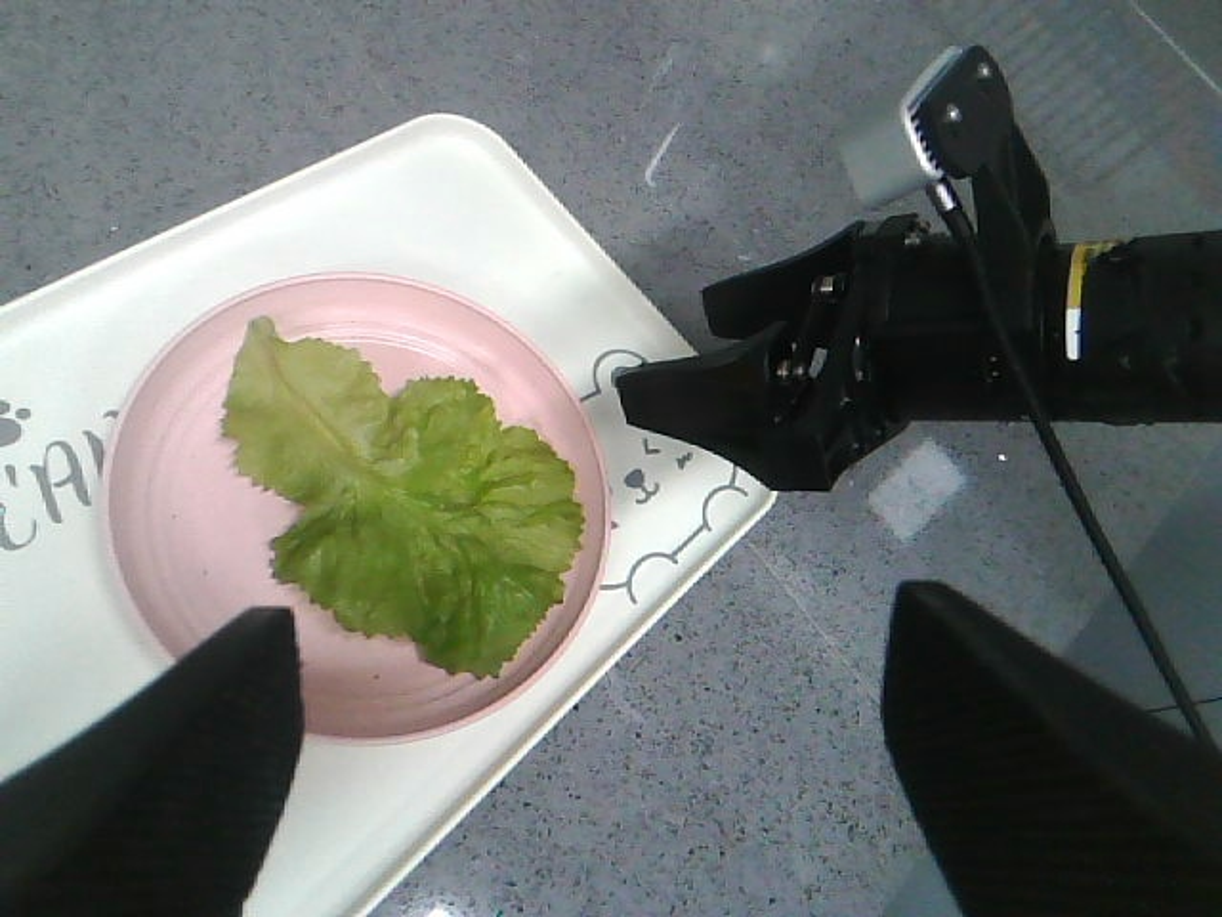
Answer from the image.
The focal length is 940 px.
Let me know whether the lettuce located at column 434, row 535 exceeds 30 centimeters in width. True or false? false
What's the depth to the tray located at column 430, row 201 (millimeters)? approx. 463 millimeters
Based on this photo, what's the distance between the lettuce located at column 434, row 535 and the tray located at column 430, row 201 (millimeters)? approx. 177 millimeters
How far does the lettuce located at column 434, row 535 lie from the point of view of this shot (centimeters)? approx. 37.8 centimeters
